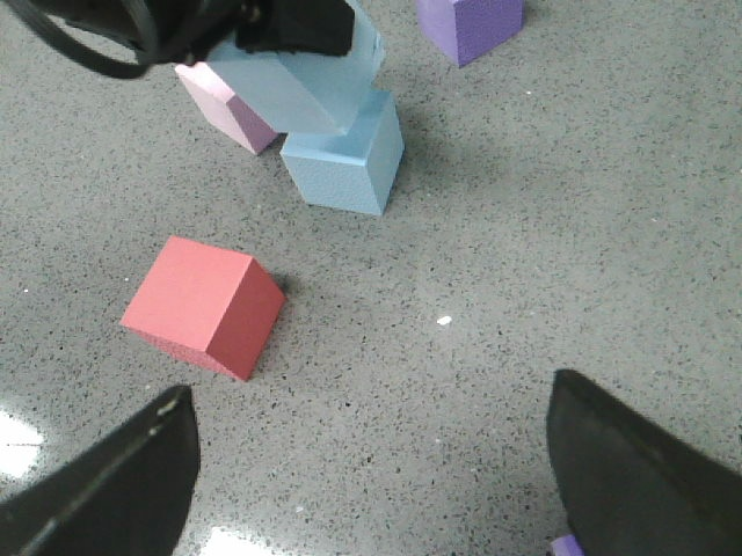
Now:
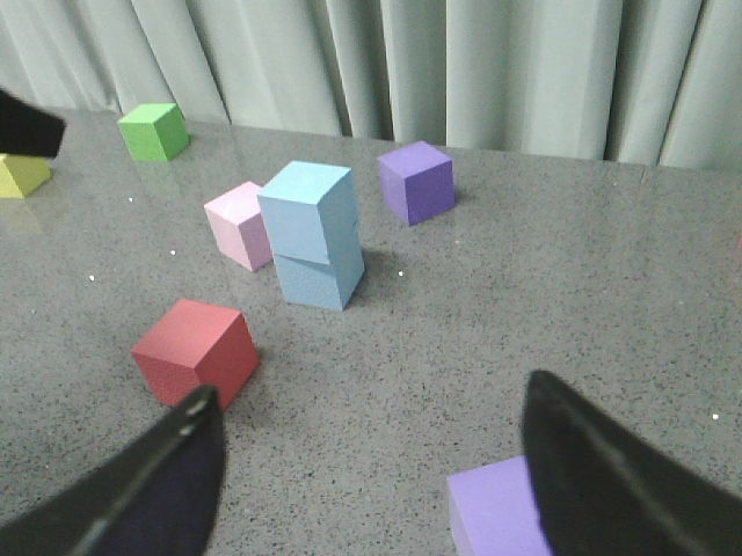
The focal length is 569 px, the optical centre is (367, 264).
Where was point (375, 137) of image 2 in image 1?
out of view
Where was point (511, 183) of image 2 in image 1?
out of view
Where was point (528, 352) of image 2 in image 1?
[638, 276]
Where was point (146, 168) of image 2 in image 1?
out of view
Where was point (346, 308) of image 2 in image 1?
[386, 211]
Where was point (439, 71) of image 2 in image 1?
out of view
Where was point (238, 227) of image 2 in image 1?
[226, 105]
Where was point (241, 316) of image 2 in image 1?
[253, 261]
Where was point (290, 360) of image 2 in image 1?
[323, 294]
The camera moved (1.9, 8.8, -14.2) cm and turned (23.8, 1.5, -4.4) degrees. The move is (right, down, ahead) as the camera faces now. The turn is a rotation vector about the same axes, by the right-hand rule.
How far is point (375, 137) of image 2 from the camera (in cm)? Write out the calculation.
Same point in image 1: out of view, so can't triangulate
Depth by eye ~ 82.2 cm
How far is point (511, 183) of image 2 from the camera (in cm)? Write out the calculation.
Same point in image 1: out of view, so can't triangulate
Depth by eye ~ 66.1 cm
